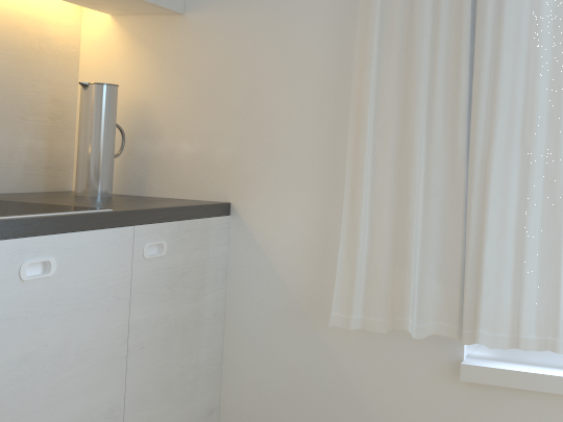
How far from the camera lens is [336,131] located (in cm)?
280

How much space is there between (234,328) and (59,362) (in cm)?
90

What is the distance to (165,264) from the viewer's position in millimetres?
2558

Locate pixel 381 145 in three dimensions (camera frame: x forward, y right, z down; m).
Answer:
(2.69, 0.29, -0.19)

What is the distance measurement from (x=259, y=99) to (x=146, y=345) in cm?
86

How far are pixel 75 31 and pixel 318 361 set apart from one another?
4.43 feet

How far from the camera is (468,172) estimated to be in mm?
2568

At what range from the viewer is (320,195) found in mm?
2831

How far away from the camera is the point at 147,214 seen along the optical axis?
96.1 inches

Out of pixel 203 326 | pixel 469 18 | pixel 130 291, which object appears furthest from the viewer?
pixel 203 326

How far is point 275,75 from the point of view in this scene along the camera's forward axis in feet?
9.41

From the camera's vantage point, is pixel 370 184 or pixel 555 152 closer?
pixel 555 152

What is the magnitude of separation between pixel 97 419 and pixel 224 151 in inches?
38.7

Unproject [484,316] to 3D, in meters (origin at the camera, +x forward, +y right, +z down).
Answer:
(2.52, 0.55, 0.28)

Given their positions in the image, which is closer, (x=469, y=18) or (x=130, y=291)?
(x=130, y=291)

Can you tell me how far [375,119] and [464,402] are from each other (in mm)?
858

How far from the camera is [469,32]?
2.57 metres

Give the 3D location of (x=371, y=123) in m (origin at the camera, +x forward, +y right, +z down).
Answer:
(2.70, 0.27, -0.26)

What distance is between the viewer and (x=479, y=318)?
99.1 inches

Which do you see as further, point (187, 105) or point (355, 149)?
point (187, 105)

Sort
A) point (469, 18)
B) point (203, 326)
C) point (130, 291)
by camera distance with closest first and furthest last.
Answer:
point (130, 291) → point (469, 18) → point (203, 326)

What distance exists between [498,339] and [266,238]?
0.78 m

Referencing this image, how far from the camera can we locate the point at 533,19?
2.50 metres
